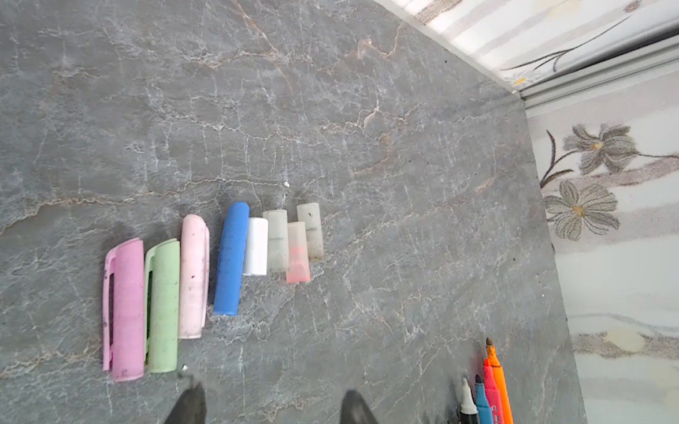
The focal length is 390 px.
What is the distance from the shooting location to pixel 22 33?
0.150 m

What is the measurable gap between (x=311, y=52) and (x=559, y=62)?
23.23 inches

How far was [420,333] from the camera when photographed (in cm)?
36.4

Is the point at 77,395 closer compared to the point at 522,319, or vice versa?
the point at 77,395

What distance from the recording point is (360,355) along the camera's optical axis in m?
0.298

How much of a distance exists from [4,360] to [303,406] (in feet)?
0.548

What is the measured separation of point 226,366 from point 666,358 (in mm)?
749

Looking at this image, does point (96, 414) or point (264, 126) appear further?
point (264, 126)

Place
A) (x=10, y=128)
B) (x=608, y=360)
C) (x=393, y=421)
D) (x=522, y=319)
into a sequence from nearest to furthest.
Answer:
(x=10, y=128)
(x=393, y=421)
(x=522, y=319)
(x=608, y=360)

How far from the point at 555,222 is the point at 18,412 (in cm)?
83.3

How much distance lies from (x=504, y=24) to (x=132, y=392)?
0.615 metres

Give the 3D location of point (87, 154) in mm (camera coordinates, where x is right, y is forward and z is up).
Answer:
(-121, 166, 26)

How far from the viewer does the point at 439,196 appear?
436 millimetres

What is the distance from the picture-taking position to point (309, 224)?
261 millimetres

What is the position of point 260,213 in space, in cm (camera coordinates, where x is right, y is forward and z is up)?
(-5.2, 24.4, -0.1)

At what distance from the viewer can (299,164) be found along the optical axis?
0.914ft

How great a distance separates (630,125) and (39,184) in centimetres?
84.5

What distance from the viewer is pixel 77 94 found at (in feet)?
0.543

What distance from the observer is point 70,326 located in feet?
0.504

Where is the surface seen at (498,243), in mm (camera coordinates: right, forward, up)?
(193, 535, -35)

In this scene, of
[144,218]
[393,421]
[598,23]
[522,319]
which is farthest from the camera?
[598,23]

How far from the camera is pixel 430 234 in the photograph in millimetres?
407

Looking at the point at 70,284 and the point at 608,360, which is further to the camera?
the point at 608,360
